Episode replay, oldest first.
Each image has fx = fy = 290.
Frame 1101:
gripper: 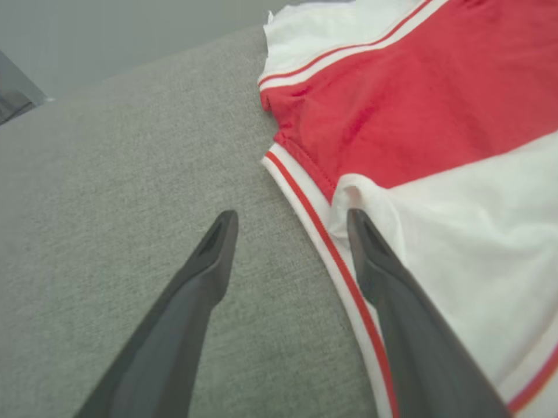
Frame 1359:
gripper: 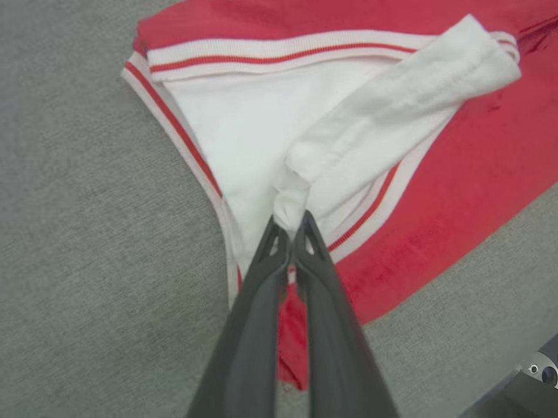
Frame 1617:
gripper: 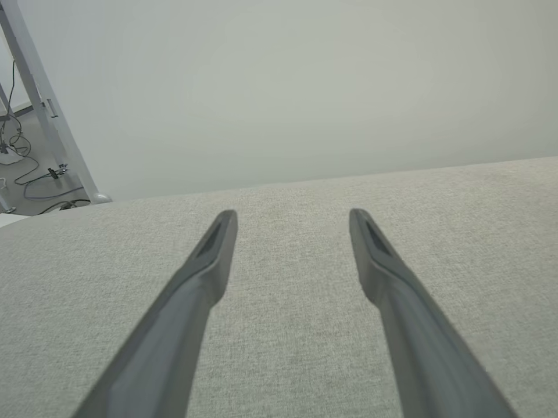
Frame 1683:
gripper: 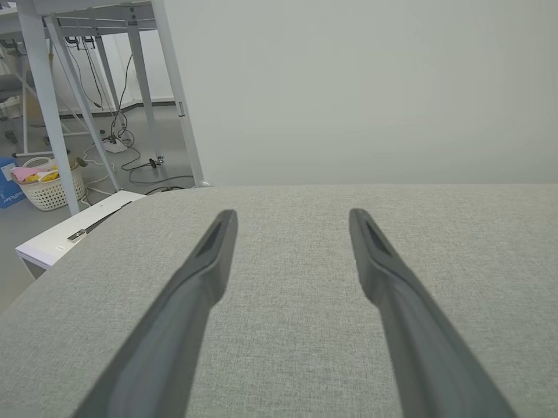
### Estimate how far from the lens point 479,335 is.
0.217 m

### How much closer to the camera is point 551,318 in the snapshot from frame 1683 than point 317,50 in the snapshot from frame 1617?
0.273 m

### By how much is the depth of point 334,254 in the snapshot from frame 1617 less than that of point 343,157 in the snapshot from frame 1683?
0.415 m

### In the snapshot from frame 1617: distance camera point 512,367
0.169 m

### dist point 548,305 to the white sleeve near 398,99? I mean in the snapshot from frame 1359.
0.163 m

